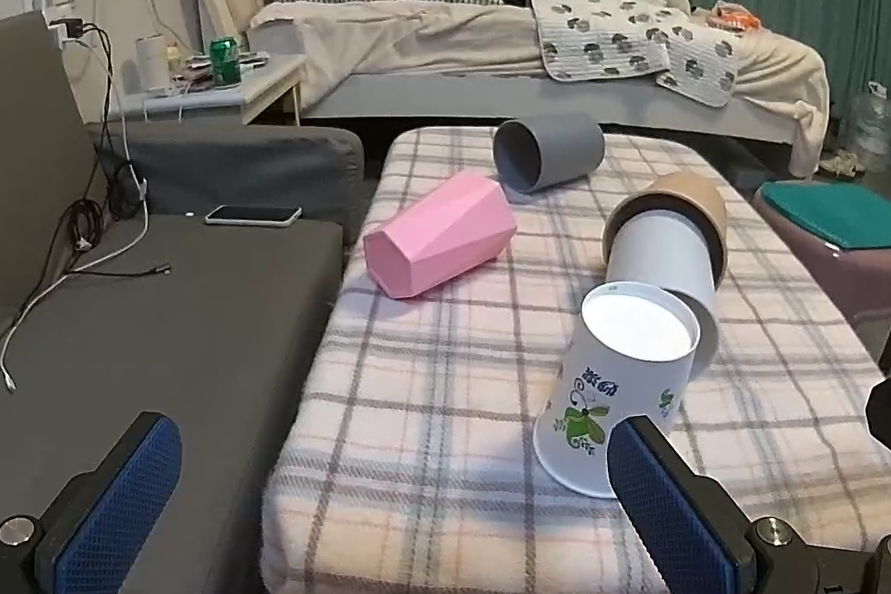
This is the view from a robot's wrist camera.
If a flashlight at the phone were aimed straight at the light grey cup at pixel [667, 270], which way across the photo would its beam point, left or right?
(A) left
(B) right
B

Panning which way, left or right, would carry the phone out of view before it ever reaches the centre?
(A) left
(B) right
B

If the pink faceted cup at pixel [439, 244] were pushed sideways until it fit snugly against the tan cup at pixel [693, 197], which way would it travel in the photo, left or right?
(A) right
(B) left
A

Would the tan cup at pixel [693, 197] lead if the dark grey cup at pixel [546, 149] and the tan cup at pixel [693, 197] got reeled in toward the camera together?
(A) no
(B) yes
B

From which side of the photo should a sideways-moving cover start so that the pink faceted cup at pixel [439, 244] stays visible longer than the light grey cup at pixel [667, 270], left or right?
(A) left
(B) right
B

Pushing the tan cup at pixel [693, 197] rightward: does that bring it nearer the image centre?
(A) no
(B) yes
A

